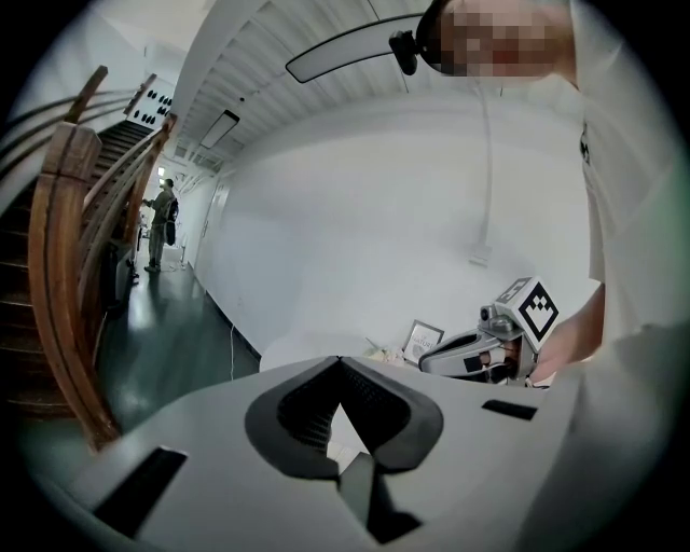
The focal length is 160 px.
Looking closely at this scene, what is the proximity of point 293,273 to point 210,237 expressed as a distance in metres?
2.39

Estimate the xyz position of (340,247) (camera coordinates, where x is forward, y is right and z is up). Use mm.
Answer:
(1011, -19, 183)

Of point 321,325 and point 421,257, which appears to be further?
point 321,325

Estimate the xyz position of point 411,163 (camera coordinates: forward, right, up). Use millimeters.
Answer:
(826, 410, 684)

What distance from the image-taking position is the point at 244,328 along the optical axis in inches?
59.40

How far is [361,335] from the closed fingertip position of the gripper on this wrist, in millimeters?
826

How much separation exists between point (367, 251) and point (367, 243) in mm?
51

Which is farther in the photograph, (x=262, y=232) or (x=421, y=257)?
(x=262, y=232)

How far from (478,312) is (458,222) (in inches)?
17.29

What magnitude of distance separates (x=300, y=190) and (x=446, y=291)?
4.288 feet

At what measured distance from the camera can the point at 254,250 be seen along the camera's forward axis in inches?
59.60

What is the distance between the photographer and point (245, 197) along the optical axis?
5.954ft

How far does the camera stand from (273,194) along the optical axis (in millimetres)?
1474

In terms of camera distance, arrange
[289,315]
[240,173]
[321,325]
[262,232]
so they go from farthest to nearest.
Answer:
[240,173] → [262,232] → [289,315] → [321,325]

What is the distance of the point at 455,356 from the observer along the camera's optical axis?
16.9cm

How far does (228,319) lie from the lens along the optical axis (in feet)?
5.66

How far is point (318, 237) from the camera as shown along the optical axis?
110.8 centimetres

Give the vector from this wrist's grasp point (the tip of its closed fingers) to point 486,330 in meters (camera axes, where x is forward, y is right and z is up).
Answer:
(0.084, 0.210, -0.029)

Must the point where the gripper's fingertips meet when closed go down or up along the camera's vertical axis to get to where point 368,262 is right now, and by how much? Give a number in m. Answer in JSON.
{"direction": "up", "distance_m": 0.133}

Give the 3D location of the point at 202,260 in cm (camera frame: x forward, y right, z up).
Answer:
(254.5, -269.3, 31.1)

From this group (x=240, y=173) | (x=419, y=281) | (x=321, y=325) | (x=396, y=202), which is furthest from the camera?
(x=240, y=173)

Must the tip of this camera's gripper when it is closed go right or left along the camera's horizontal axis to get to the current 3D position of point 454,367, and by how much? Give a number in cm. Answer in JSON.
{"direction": "right", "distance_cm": 13.4}

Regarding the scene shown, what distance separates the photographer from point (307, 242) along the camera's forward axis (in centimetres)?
115.5

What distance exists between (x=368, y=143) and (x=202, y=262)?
3325mm

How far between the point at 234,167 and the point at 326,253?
2.91m

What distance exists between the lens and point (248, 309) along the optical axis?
4.863 ft

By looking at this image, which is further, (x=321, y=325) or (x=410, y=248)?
(x=321, y=325)
